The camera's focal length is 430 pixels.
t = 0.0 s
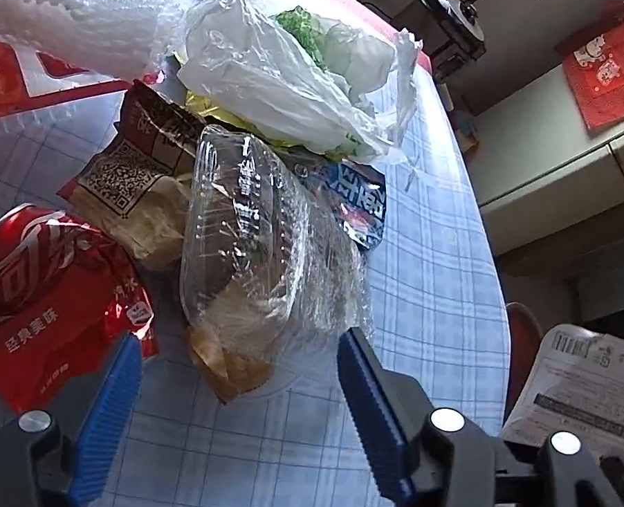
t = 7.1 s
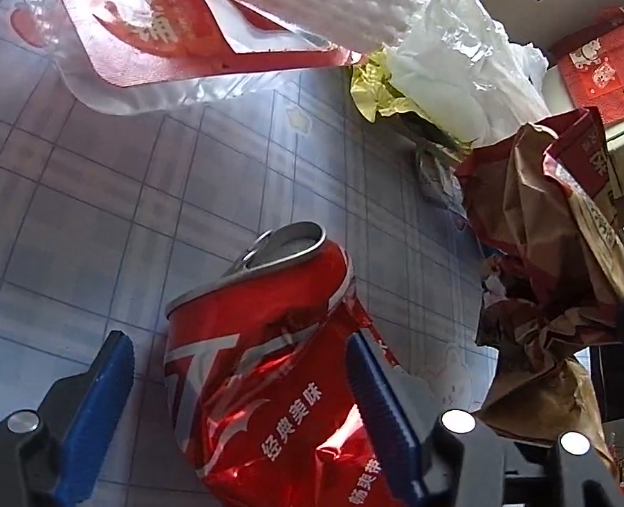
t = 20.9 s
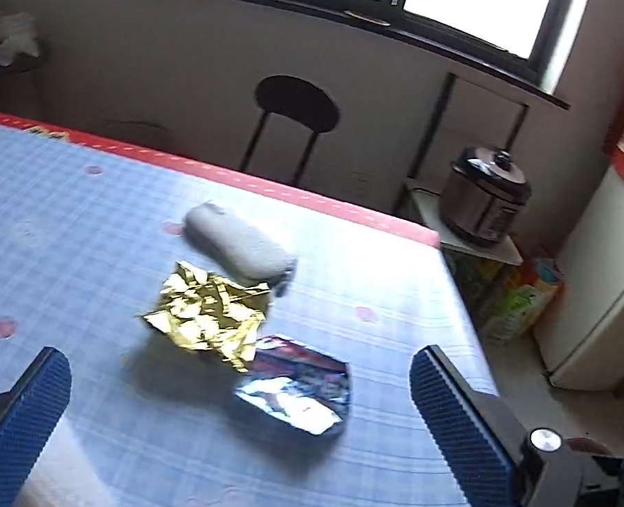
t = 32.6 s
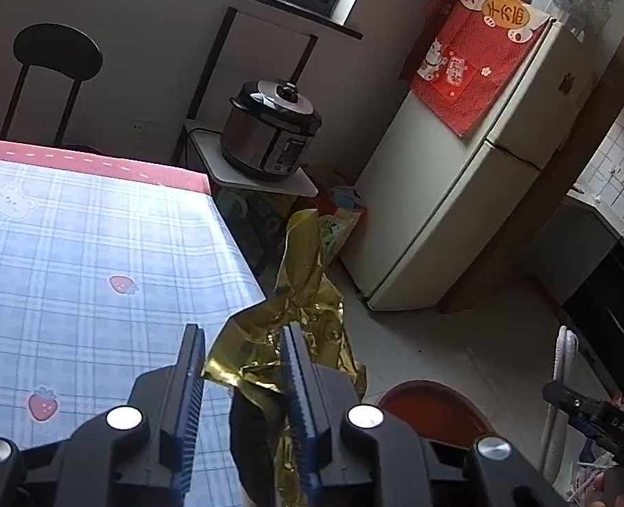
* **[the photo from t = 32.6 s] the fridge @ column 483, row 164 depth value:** 1.394 m
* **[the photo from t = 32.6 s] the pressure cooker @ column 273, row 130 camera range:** 1.193 m
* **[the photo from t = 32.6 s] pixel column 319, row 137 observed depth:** 1.797 m
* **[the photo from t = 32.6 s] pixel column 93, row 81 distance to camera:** 1.164 m
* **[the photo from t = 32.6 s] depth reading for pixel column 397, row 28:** 1.551 m
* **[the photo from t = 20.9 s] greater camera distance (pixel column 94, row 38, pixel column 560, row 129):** pixel column 560, row 129
